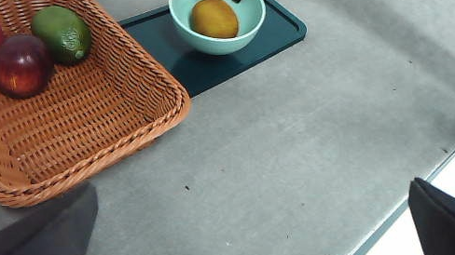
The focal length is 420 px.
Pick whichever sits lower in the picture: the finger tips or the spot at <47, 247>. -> the spot at <47, 247>
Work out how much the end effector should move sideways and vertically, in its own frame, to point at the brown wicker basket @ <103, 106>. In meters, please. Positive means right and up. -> -0.171, -0.112
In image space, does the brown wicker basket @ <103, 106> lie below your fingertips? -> no
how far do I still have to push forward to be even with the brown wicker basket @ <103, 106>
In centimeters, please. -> 33.5
